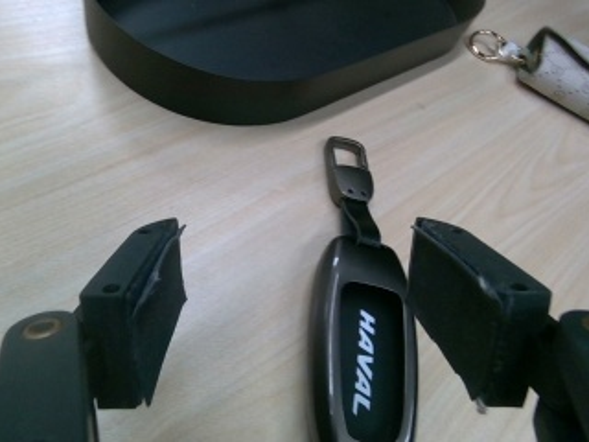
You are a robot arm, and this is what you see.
Query: I'd like to know which is nearer the camera: the point at 437,175 or the fob located at 365,356.
Result: The fob located at 365,356, by the look of it.
Query: I'd like to know which is nearer the camera: the point at 197,317 or the point at 319,91.
Result: The point at 197,317, by the look of it.
Query: I'd like to know which is nearer the camera: the point at 306,369 or the point at 107,83.
Result: The point at 306,369, by the look of it.
Query: I'd like to know which is nearer the camera: the point at 431,89 or the point at 236,275.
Result: The point at 236,275, by the look of it.
Query: dist the point at 306,369 to the fob located at 365,356? Answer in centimetres.
Result: Close to 2.3 cm.
Query: What distance is there between the point at 197,317 and the point at 107,83? Answer in centimetres.
Result: Somewhere around 12.4 cm.
Query: What is the distance between the point at 236,275 and the point at 319,91, measured point to point? Answer in centimetres.
Result: ~10.7 cm
